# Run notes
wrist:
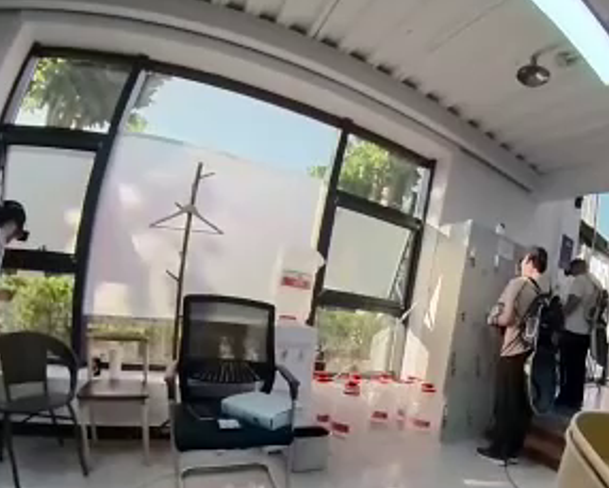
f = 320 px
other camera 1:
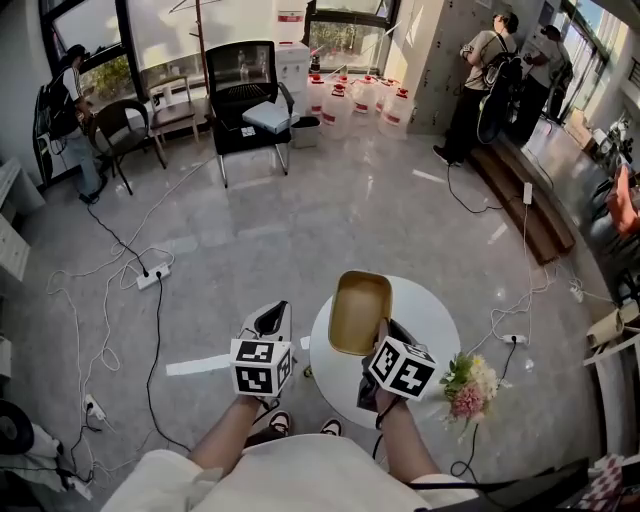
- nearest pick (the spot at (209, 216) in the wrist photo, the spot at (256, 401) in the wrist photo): the spot at (256, 401) in the wrist photo
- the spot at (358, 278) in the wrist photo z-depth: 2.71 m
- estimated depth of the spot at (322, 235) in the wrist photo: 2.64 m
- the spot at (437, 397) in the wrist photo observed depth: 1.93 m
